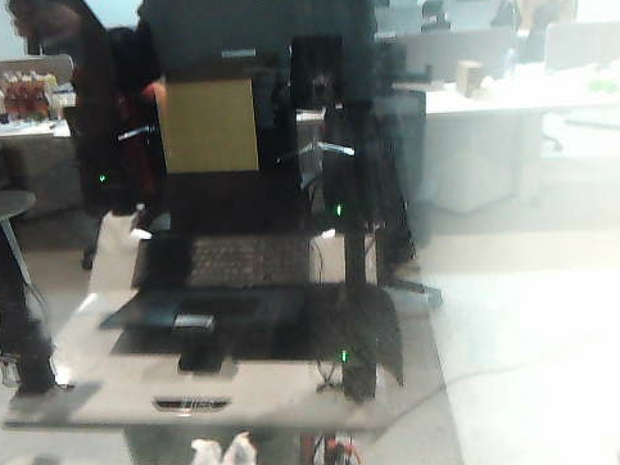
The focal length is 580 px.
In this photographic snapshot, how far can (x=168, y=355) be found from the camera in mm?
1206

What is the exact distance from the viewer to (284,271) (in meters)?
1.44

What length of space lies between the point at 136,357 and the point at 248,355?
0.762 feet

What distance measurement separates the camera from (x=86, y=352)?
122.5 cm

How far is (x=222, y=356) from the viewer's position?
3.908ft

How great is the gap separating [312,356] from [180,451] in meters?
0.31

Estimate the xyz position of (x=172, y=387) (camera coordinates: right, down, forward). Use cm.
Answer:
(-26.2, 29.5, 111.2)

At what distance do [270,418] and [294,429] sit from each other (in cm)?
4.8

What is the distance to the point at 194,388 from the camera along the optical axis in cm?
110.6

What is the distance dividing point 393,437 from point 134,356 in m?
0.55

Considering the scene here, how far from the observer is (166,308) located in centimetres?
129.7

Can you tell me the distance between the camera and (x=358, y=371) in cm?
109.2

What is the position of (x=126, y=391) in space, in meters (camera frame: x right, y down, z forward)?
(-0.350, 0.302, 1.107)

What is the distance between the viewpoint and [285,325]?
1.22 metres

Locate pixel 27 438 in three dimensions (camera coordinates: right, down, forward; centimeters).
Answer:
(-51.0, 37.2, 104.5)

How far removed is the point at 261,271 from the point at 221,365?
326 millimetres

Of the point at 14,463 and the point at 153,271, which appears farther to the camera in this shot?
the point at 153,271

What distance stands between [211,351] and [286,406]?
21.5 centimetres

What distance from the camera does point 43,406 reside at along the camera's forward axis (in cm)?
107.8
